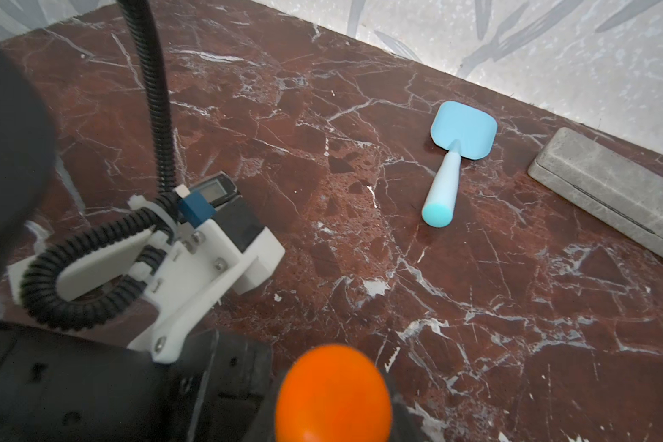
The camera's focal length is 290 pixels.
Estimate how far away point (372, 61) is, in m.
0.438
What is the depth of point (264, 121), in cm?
33.0
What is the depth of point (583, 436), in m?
0.187
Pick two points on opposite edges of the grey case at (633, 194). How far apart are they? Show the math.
True size ~ 7.0 cm
Endpoints: (615, 228), (647, 169)
Apparent size = sqrt((647 - 615)**2 + (228 - 169)**2) = 67 px
